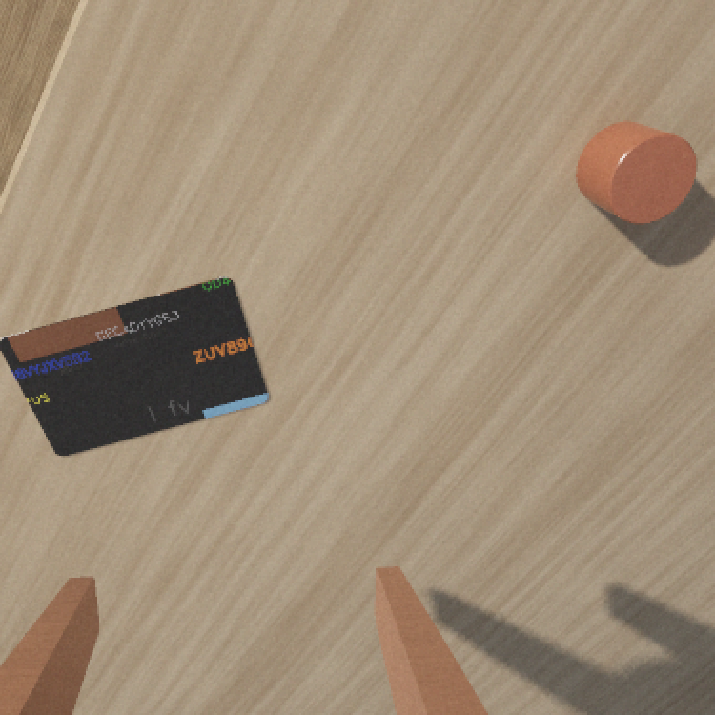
- how far to the point at (452, 277) from the fingertips
[a] 6.6 centimeters
[b] 13.8 centimeters
[c] 3.1 centimeters
[d] 29.0 centimeters
- b
- how far to the cylinder at (635, 172) from the fingertips
[a] 11.8 centimeters
[b] 17.2 centimeters
- b
- how far to the card at (138, 367) from the fingertips
[a] 7.2 centimeters
[b] 10.7 centimeters
- b
- how far to the point at (691, 473) from the fingertips
[a] 23.6 centimeters
[b] 8.5 centimeters
[c] 39.4 centimeters
[d] 14.2 centimeters
- a
